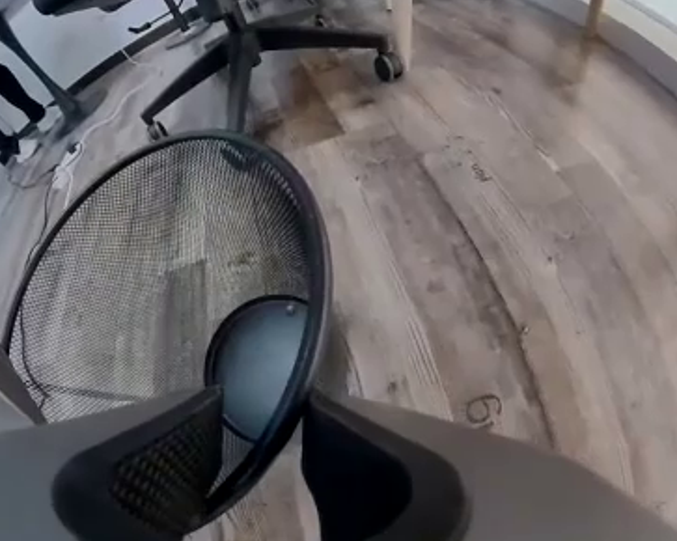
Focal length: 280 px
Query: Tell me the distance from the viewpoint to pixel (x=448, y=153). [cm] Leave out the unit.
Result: 46.3
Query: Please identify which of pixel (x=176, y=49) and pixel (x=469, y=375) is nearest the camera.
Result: pixel (x=469, y=375)
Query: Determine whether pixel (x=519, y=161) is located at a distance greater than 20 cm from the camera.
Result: yep
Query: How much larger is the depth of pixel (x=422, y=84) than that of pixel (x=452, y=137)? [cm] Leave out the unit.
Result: 8.1
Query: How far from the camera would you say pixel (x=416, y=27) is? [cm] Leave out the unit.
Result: 70.2
